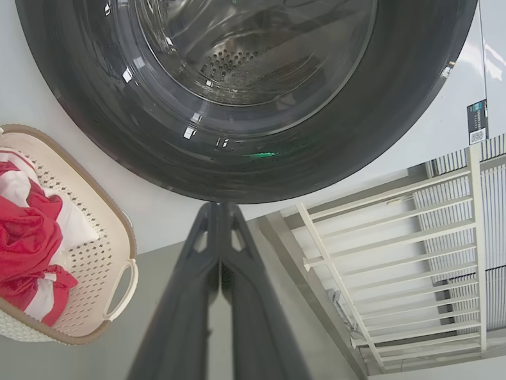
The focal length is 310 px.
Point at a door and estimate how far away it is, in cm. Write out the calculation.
Location: (65, 63)
Edge pixels: (40, 69), (449, 69)
Apparent span = 449 - 40 = 409 px
Real span ~ 47.7 cm
Distance from the camera = focal length * real span / apparent span = 310 * 47.7 / 409 = 36.2 cm
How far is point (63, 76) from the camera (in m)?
0.39
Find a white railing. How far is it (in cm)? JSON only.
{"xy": [398, 239], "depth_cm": 185.9}
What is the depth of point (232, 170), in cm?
46.2
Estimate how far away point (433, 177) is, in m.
1.58
